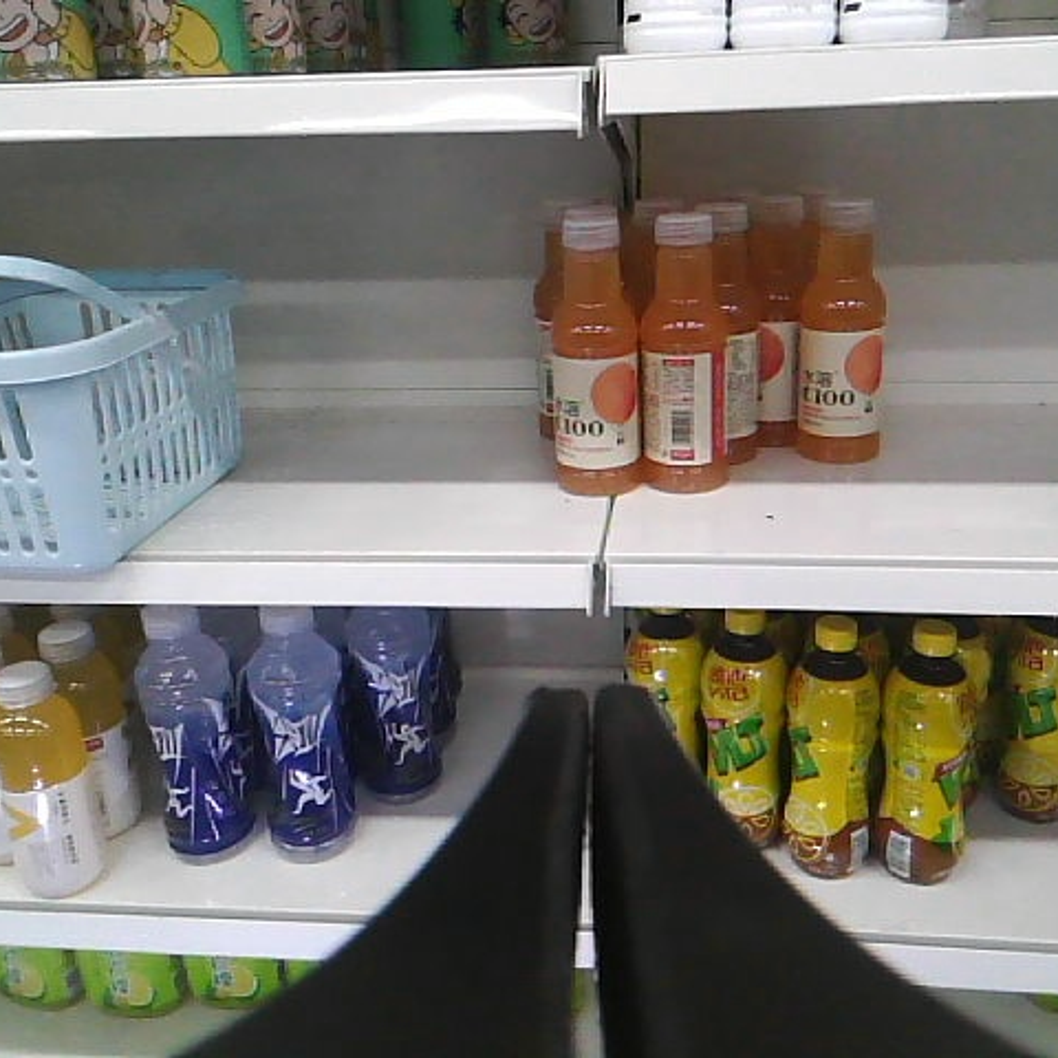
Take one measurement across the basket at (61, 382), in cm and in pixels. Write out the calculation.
Real size ≈ 19.1 cm
Opposite edges: (61, 267), (61, 571)
Size in pixels = 571 − 267 = 304 px
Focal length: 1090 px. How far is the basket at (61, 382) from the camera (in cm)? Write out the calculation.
Distance from the camera = focal length × real size / size in pixels = 1090 × 19.1 / 304 = 68.5 cm
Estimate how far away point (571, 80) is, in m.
0.593
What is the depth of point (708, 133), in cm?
94.1
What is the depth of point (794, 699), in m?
0.817
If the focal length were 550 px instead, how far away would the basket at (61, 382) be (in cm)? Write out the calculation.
Distance from the camera = focal length × real size / size in pixels = 550 × 19.1 / 304 = 34.6 cm
